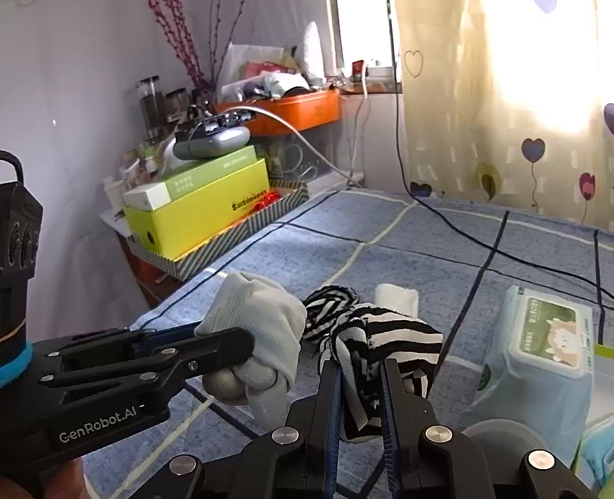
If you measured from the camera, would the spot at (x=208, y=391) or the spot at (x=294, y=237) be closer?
Should be the spot at (x=208, y=391).
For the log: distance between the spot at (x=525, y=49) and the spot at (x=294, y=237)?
It's about 50.6 cm.
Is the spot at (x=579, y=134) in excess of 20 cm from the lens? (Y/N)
Y.
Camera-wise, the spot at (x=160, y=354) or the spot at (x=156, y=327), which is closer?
The spot at (x=160, y=354) is closer.
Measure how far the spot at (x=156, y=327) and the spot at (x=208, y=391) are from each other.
Around 26.1 cm.
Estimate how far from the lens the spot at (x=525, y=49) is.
Its depth is about 39.4 cm.
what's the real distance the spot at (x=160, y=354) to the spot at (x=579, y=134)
It comes to 63.0 cm.
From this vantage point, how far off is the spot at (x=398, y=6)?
It's roughly 45.2 cm from the lens.
